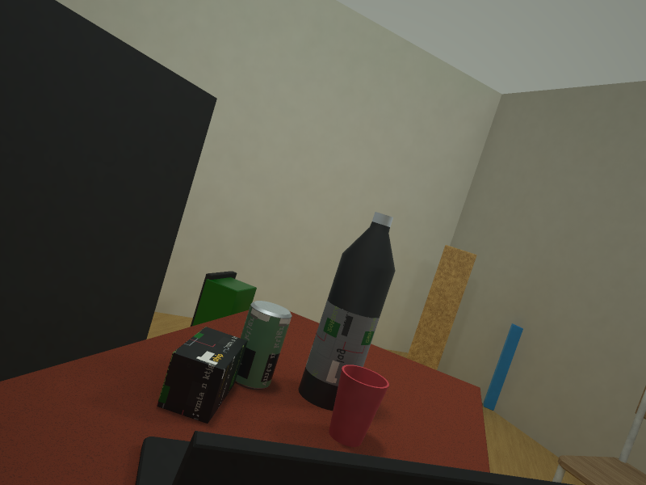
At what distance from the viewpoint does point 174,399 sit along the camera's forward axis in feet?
1.87

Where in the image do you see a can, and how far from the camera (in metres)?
(262, 343), 0.691 metres

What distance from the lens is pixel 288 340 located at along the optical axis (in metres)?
0.99

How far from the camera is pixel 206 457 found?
0.20 m

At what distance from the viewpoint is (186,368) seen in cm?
56.6

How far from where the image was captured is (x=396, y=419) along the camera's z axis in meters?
0.76

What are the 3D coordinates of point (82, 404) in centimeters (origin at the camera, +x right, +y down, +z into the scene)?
(-27.2, 18.3, 52.7)

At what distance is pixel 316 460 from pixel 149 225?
1.11 meters

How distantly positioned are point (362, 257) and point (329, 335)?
0.13 meters

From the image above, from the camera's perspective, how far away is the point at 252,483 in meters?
0.22

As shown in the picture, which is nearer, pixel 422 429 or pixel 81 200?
pixel 422 429

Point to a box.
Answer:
[202,374]

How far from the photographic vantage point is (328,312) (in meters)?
0.72

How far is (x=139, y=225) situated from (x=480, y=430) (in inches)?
35.77

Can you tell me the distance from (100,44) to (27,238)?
0.40m

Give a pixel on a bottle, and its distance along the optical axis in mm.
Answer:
(350, 313), 702 mm

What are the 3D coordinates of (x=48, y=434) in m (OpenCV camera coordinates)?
(-0.271, 0.189, 0.459)

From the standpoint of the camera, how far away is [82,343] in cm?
113.0

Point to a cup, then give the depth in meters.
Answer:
(356, 404), 0.613 meters

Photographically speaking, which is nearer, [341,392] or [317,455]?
[317,455]

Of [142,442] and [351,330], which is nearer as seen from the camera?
[142,442]
